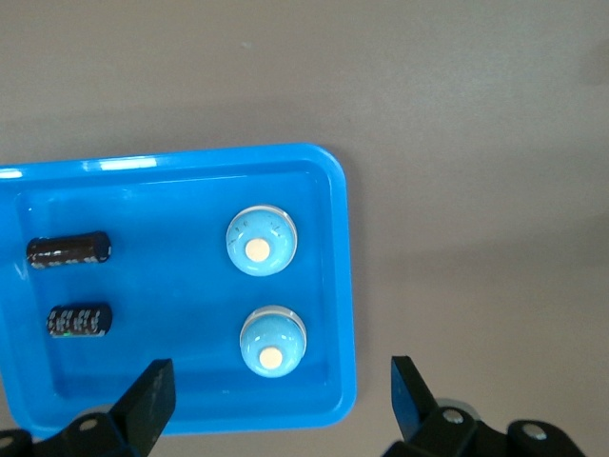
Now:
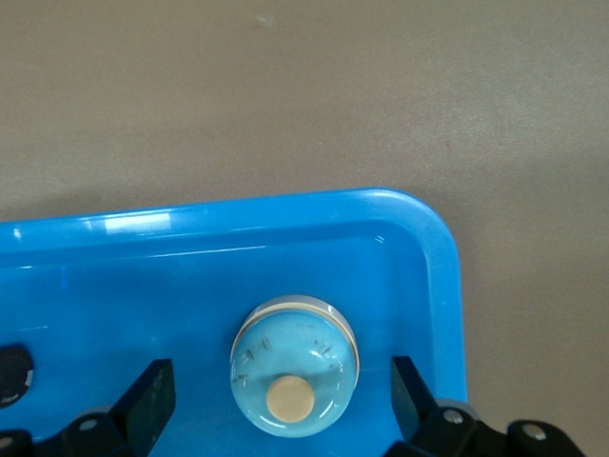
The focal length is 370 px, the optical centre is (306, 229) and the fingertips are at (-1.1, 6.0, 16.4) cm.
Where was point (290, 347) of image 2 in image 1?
[258, 225]
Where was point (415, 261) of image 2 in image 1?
[324, 183]
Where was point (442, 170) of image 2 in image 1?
[345, 135]
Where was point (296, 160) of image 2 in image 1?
[264, 127]
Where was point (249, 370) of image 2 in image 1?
[237, 237]
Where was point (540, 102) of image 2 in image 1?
[400, 97]
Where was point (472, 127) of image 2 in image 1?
[363, 110]
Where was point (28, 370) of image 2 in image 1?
[108, 246]
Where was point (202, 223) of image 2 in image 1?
[209, 160]
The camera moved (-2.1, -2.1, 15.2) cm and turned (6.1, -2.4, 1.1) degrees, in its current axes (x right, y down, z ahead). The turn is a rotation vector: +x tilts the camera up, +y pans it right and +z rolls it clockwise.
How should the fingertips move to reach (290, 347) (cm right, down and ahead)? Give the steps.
Same point in image 1: (258, 225)
Lens distortion: small
Without the rotation = (258, 225) rotated by (-6.1, 2.4, -1.1) degrees = (274, 265)
Disparity in y = 265 - 347 = -82 px
Pixels from centre = 265 - 229 = 36 px
Depth = (focal length * move down - pixels from centre * move ahead) / disparity = (370 * (-2.1) - 36 * 15.2) / (-82) = (-777 - 547.2) / (-82) = -1324.2 / (-82) = 16.1 cm
Right of the camera = (x - centre x) * depth / focal length = (290 - 306) * 16.1 / 370 = -0.7 cm
Down from the camera = (y - centre y) * depth / focal length = (347 - 229) * 16.1 / 370 = 5.1 cm
Offset = (right, down, depth) - fingertips = (-0.7, 5.1, 16.1) - (-1.1, 6.0, 16.4) = (0.4, -0.9, -0.3) cm
Would closing now pinch that exact spot? yes
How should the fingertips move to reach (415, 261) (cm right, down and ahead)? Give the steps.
Same point in image 1: (324, 183)
Lens distortion: small
Without the rotation = (324, 183) rotated by (-6.1, 2.4, -1.1) degrees = (339, 222)
Disparity in x = 339 - 415 = -76 px
Pixels from centre = 339 - 306 = 33 px
Depth = (focal length * move right - pixels from centre * move ahead) / disparity = (370 * (-2.1) - 33 * 15.2) / (-76) = (-777 - 501.6) / (-76) = -1278.6 / (-76) = 16.8 cm
Right of the camera = (x - centre x) * depth / focal length = (415 - 306) * 16.8 / 370 = 4.9 cm
Down from the camera = (y - centre y) * depth / focal length = (261 - 229) * 16.8 / 370 = 1.5 cm
Offset = (right, down, depth) - fingertips = (4.9, 1.5, 16.8) - (-1.1, 6.0, 16.4) = (6.0, -4.5, 0.4) cm
Would closing now pinch that exact spot? no
